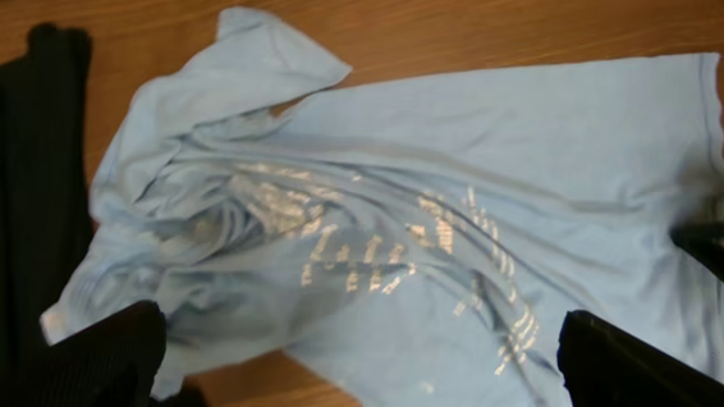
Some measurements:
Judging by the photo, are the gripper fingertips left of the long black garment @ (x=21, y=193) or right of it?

Right

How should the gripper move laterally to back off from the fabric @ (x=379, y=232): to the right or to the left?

Left

